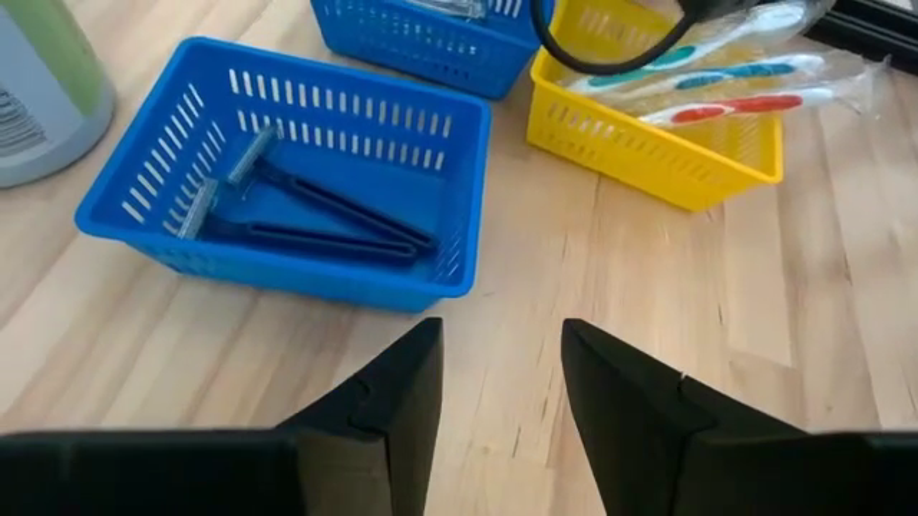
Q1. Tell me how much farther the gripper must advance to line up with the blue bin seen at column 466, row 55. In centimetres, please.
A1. About 22.0 cm, forward only.

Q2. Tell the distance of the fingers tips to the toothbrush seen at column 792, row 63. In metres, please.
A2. approx 0.293 m

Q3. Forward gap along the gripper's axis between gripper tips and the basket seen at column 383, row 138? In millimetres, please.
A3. 170 mm ahead.

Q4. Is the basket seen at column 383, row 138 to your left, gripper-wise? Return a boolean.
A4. True

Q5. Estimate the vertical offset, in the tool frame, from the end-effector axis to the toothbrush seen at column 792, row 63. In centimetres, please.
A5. You'd move 7.4 cm up.

